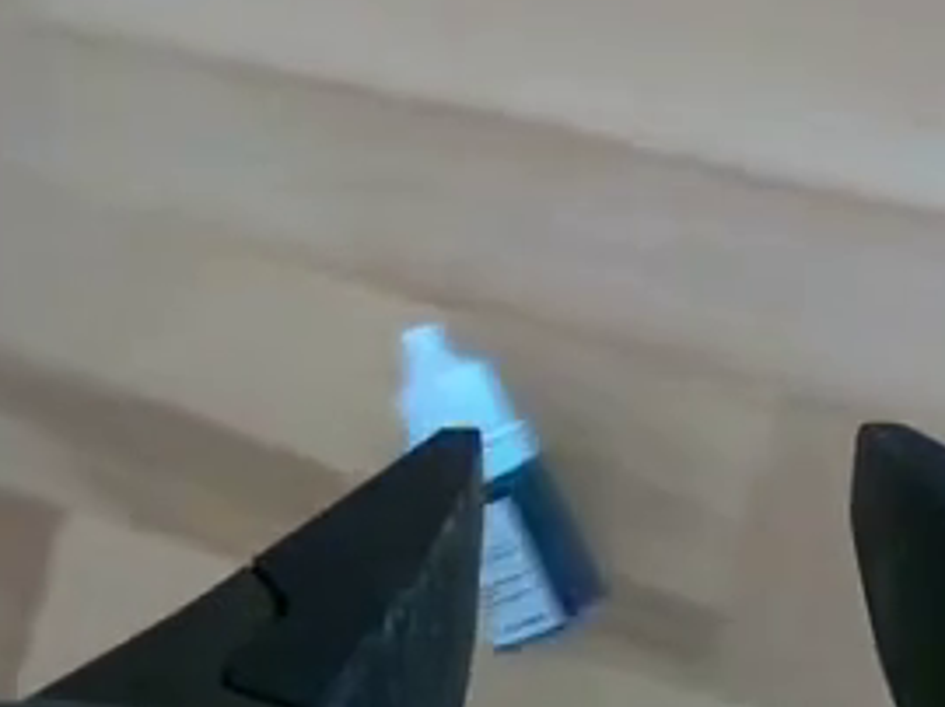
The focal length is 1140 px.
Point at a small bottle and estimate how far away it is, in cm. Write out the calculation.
Position in the image: (540, 579)
Endpoints: (431, 327), (554, 632)
Size in pixels = √((554 − 431)² + (632 − 327)²) = 329 px
Real size ≈ 5.0 cm
Depth = focal length × real size ÷ size in pixels = 1140 × 5.0 ÷ 329 = 17.3 cm
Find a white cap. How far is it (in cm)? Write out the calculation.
Position in the image: (456, 393)
Endpoints: (403, 333), (496, 477)
Size in pixels = √((496 − 403)² + (477 − 333)²) = 171 px
Real size ≈ 2.7 cm
Depth = focal length × real size ÷ size in pixels = 1140 × 2.7 ÷ 171 = 18.0 cm
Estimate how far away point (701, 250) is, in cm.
17.8
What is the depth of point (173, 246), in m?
0.183
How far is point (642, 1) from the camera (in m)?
0.181
